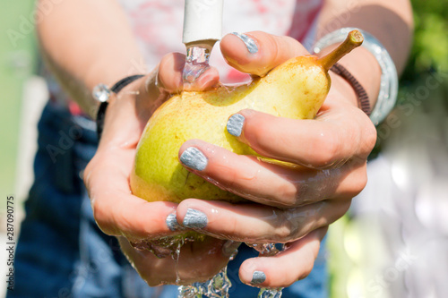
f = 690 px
Comparing the pear near (212, 118) with the black wristband near (106, 102), the object at greater depth is the black wristband.
The longest side of the pear near (212, 118) is approximately 0.103 m.
